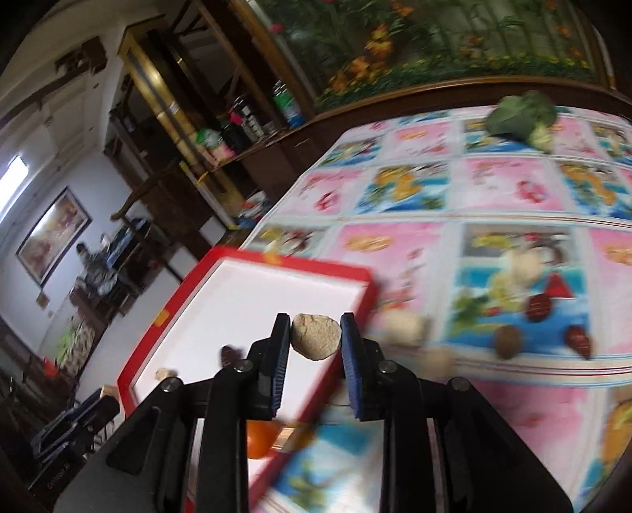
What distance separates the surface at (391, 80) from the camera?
In this image, the depth of the surface at (391, 80) is roughly 0.92 m.

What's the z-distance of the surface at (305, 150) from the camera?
The distance between the camera and the surface at (305, 150) comes out to 1.37 m.

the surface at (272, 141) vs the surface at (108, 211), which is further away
Seen from the camera, of the surface at (272, 141) and the surface at (108, 211) the further one is the surface at (108, 211).

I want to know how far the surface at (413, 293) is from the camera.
The surface at (413, 293) has a depth from the camera of 0.18 m.

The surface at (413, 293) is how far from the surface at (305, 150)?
Measured in 3D, the distance from the surface at (305, 150) to the surface at (413, 293) is 1.38 m.

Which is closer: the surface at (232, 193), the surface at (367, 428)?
Checking the surface at (232, 193) against the surface at (367, 428), the one with less depth is the surface at (367, 428).

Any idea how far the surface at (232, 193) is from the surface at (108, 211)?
The surface at (232, 193) and the surface at (108, 211) sit about 3.37 m from each other.

